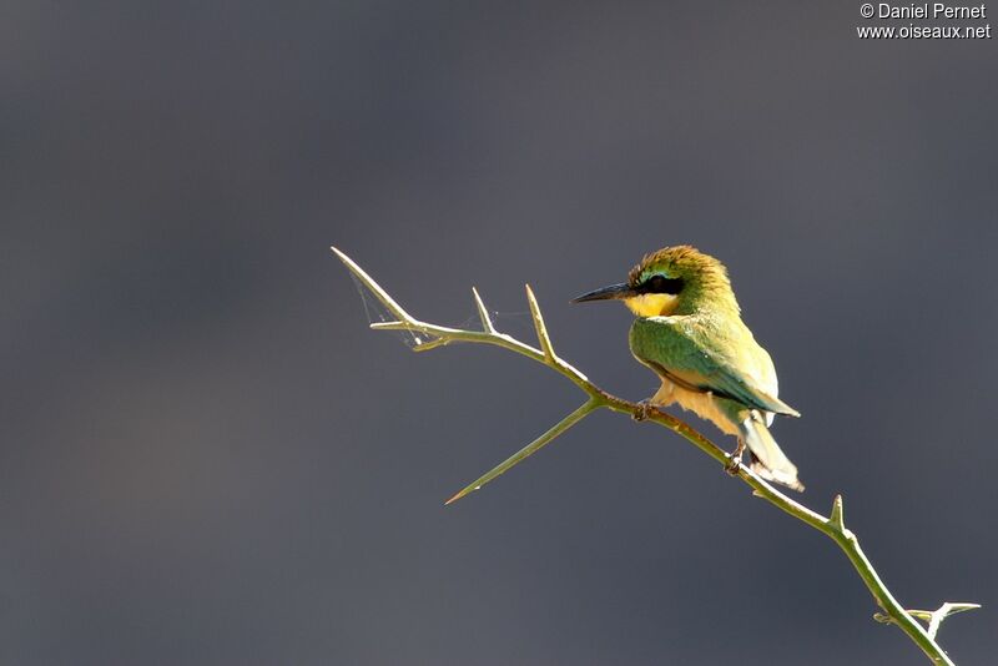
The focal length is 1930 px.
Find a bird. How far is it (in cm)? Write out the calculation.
Position in the image: (705, 352)
Edges: (643, 260), (795, 489)
Size in the image = √((795 - 643)² + (489 - 260)²) = 275 px
Real size ≈ 9.8 cm
Depth = focal length × real size / size in the image = 1930 × 9.8 / 275 = 68.8 cm
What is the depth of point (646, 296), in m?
0.738
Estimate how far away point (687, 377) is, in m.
0.675
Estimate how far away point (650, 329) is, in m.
0.693
